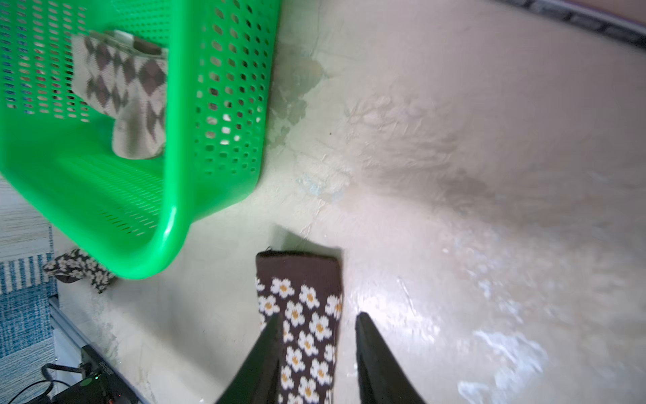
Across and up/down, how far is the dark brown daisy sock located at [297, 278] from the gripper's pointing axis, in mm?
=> Aligning the claw with the dark brown daisy sock located at [297, 278] in the tool frame takes 20 mm left and 54 mm down.
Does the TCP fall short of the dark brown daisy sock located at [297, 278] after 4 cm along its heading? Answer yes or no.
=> Yes.
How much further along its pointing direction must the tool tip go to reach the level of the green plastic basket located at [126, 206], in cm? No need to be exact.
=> 10 cm ahead.
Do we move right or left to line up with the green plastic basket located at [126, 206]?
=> Left, I think.
